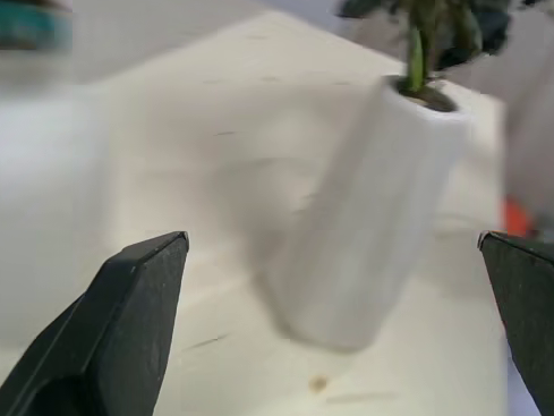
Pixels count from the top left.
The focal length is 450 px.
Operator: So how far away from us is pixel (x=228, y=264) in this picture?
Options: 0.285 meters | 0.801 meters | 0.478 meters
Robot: 0.285 meters
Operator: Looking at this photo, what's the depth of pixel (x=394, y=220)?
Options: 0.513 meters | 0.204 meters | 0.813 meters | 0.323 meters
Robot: 0.204 meters
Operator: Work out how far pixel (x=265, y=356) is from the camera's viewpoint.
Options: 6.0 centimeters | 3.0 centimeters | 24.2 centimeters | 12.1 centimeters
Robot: 24.2 centimeters
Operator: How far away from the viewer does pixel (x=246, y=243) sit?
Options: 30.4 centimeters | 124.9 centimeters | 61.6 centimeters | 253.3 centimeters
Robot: 30.4 centimeters
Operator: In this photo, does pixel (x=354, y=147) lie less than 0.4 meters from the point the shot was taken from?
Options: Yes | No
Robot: Yes
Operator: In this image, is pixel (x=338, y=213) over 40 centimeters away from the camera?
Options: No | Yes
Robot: No
